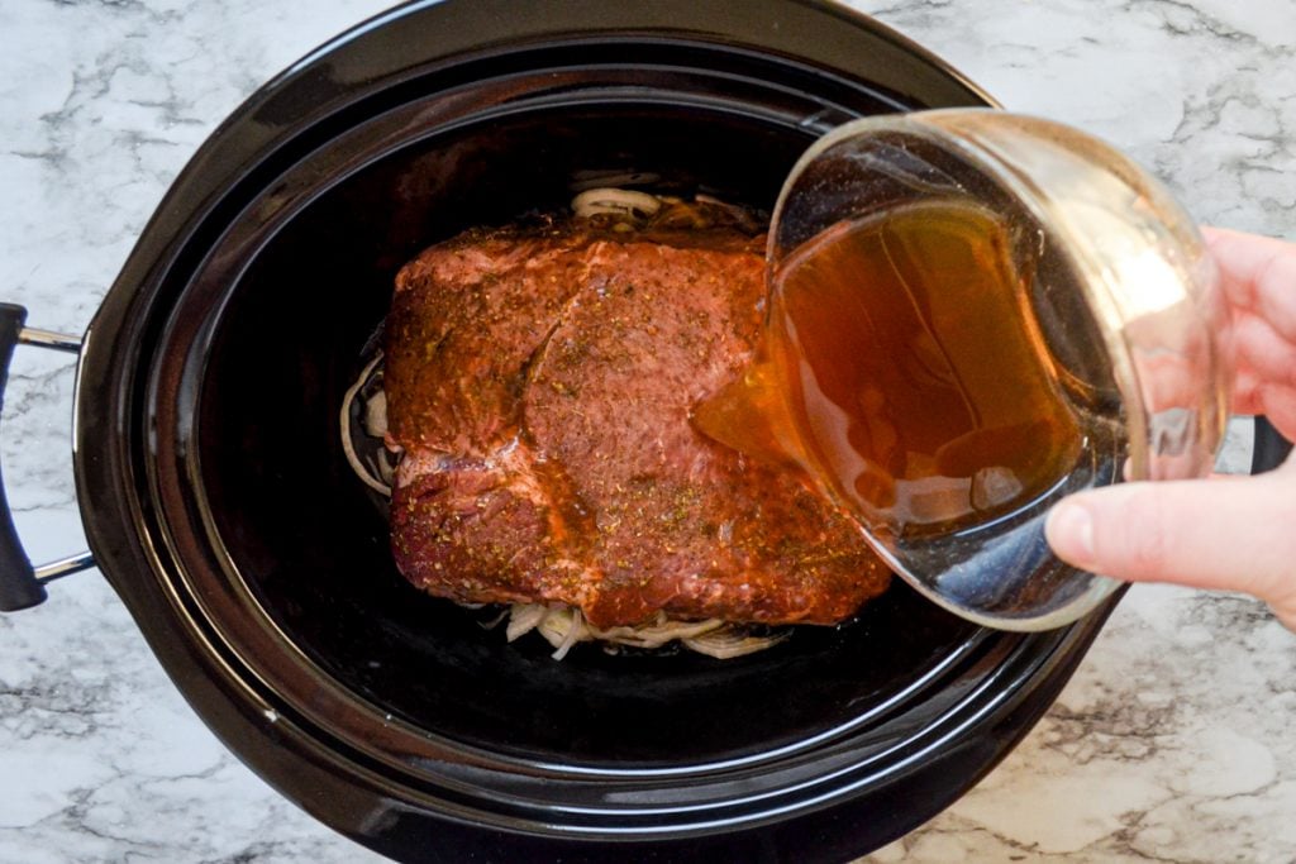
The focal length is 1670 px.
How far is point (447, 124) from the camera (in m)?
0.482
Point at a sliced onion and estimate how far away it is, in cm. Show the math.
Pixel: (615, 204)
Edge pixels: (572, 203), (660, 204)
Apparent size = sqrt((660 - 572)^2 + (204 - 203)^2) = 88 px
Actual size: about 2.9 cm
Distance = focal length * actual size / apparent size = 1670 * 2.9 / 88 = 55.0 cm
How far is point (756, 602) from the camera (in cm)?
53.2
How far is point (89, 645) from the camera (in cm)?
59.5
